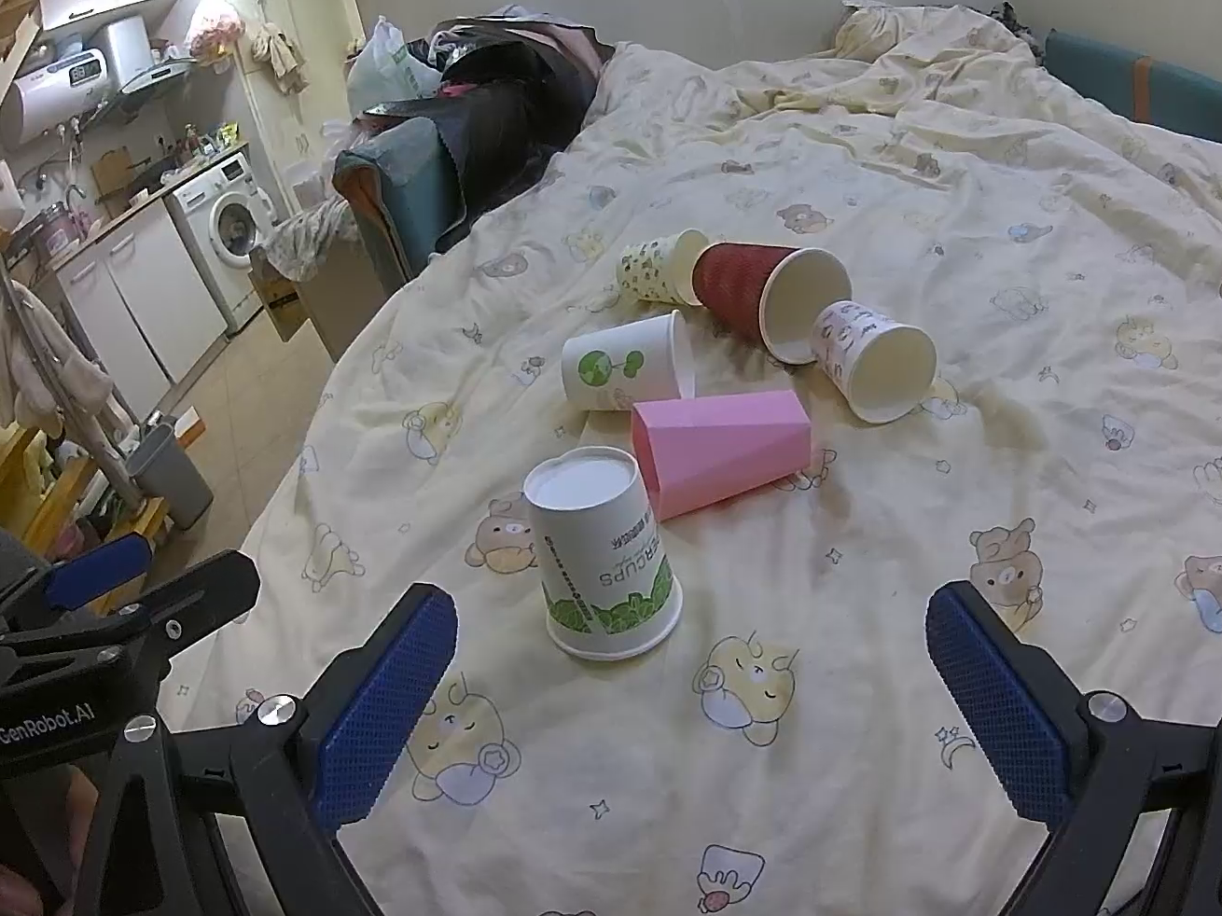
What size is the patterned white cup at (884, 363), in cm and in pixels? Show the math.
Physical span: about 8.7 cm
Opposite edges: (840, 301), (914, 406)
Apparent span = sqrt((914 - 840)^2 + (406 - 301)^2) = 128 px
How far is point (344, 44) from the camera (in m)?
2.52
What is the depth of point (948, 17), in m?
1.06
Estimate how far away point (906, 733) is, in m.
0.21
